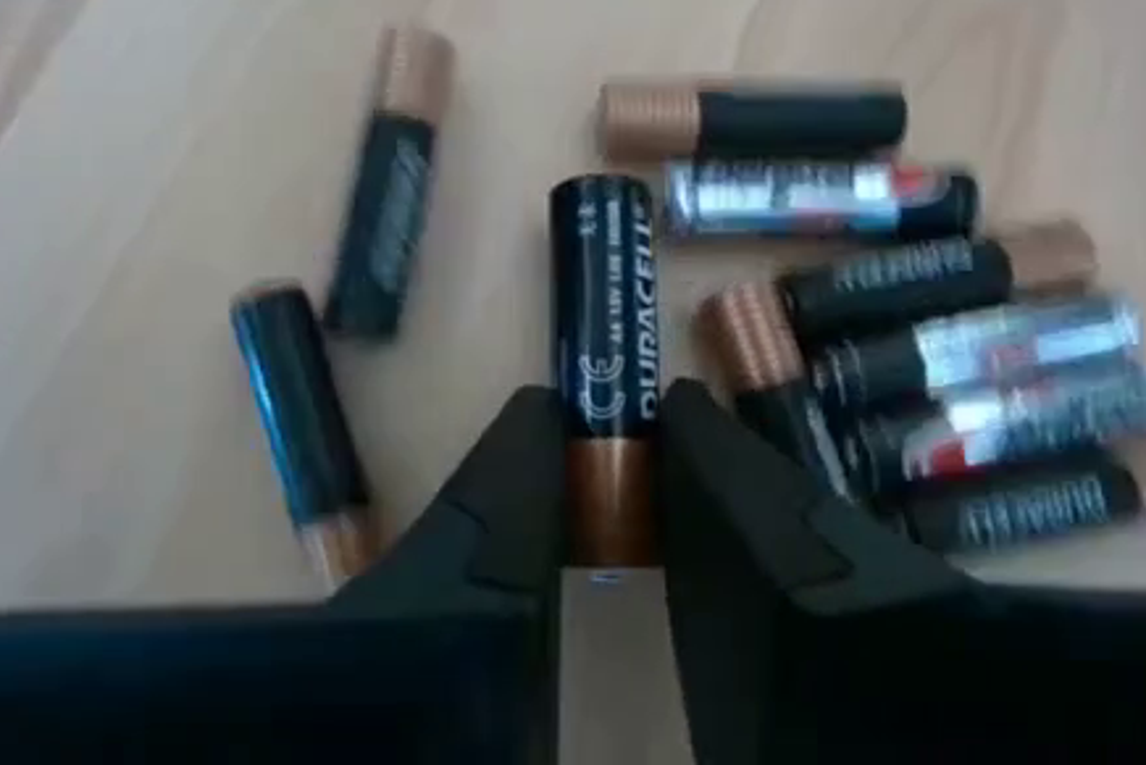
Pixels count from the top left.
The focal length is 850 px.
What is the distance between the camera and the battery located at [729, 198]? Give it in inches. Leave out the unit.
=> 4.5
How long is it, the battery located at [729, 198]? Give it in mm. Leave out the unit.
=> 42
